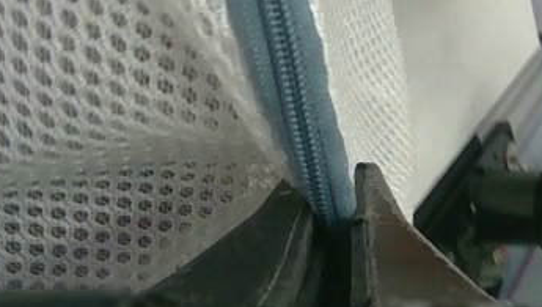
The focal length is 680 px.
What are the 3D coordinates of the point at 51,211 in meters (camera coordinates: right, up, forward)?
(-0.051, -0.013, 0.170)

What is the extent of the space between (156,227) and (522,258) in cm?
55.2

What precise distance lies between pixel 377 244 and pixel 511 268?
0.574 m

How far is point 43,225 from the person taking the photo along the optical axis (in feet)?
0.562

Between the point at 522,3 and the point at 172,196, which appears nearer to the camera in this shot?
the point at 172,196

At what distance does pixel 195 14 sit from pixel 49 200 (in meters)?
0.063

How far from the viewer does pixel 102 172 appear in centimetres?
16.5

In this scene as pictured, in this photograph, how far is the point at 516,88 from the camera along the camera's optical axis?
646 mm

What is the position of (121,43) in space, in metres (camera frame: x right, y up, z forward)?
(-0.031, 0.023, 0.147)

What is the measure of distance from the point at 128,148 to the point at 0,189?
0.032m

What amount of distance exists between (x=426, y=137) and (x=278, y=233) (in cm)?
42.4

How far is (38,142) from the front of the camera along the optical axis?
15.9 centimetres

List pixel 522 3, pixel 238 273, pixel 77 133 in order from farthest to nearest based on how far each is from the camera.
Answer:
pixel 522 3, pixel 77 133, pixel 238 273

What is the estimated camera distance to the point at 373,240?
0.096 m

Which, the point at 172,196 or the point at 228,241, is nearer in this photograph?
the point at 228,241

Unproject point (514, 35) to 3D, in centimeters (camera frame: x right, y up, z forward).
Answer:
(24.3, 11.7, 64.5)

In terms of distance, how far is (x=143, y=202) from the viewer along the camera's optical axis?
169mm

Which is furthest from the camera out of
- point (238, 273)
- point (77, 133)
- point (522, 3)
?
point (522, 3)

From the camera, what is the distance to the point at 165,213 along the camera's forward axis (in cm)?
16.8

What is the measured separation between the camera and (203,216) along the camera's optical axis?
168mm

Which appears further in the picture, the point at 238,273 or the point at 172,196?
the point at 172,196

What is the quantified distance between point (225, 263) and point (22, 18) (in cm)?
8.4

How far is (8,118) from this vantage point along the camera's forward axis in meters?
0.157
